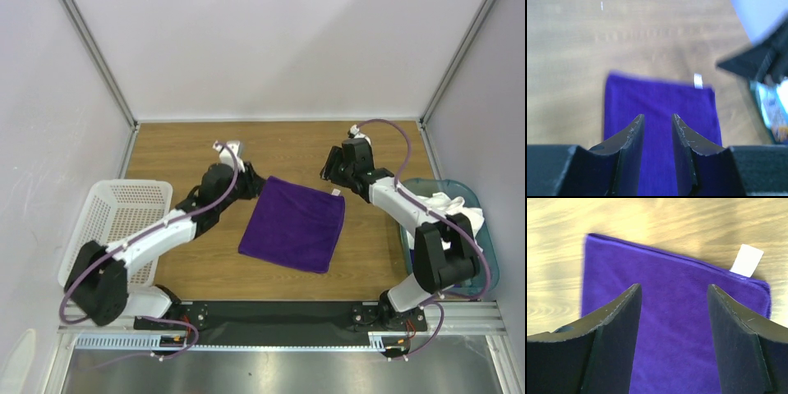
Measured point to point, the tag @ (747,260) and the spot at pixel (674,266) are 3.7 in apart.
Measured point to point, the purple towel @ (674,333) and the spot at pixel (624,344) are 7.5 in apart.
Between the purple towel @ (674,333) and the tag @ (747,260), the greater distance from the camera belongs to the purple towel.
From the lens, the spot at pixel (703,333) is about 10.5 in away.
